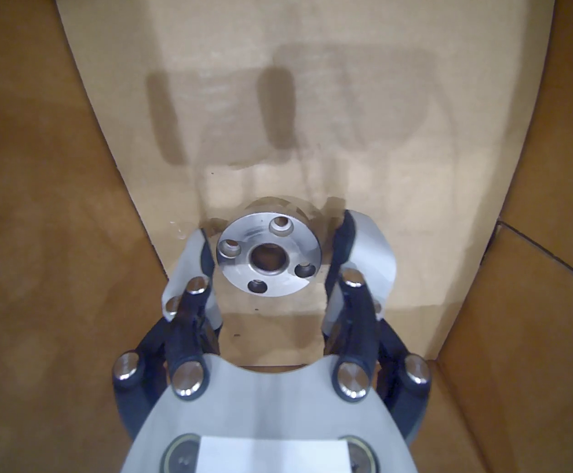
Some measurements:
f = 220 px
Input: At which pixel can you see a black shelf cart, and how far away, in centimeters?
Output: I don't see a black shelf cart.
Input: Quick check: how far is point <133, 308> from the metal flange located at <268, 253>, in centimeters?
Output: About 8.5 centimetres apart.
